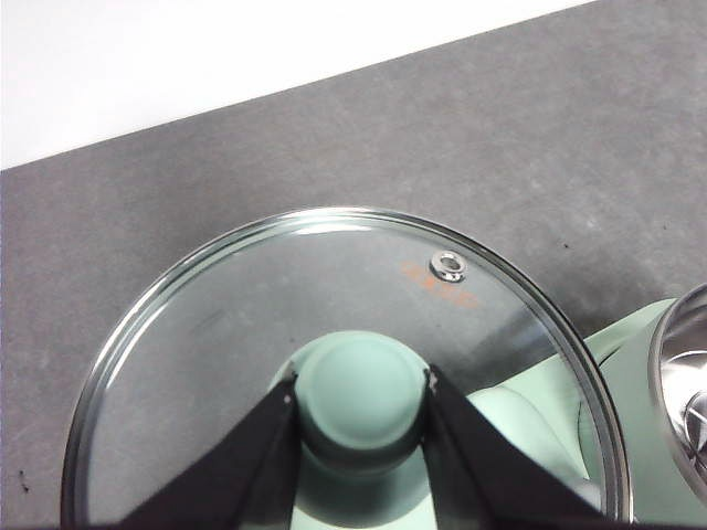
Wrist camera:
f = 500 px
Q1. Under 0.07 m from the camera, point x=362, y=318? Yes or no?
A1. No.

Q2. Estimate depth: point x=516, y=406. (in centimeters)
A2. 26.7 cm, roughly.

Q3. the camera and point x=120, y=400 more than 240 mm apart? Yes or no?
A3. No.

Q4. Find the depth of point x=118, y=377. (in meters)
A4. It's about 0.151 m away.

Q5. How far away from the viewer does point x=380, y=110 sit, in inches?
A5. Close to 20.8 in.

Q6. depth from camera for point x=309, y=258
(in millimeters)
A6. About 173 mm from the camera.

